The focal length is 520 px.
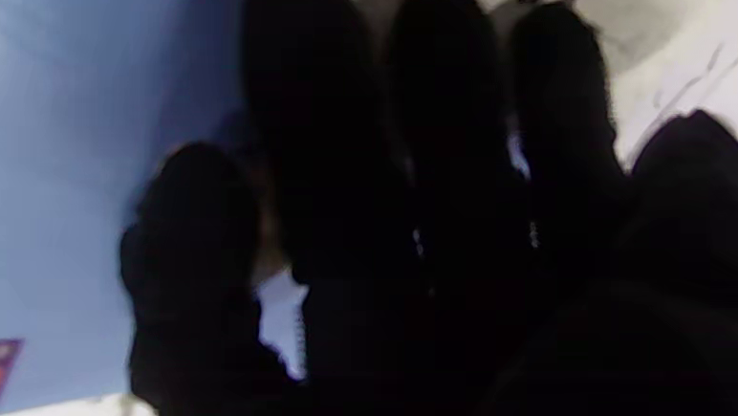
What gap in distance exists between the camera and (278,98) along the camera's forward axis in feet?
0.310

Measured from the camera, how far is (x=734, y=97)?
0.174 meters

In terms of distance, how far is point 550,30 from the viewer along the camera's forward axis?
0.335 feet

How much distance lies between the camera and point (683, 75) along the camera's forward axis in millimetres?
151
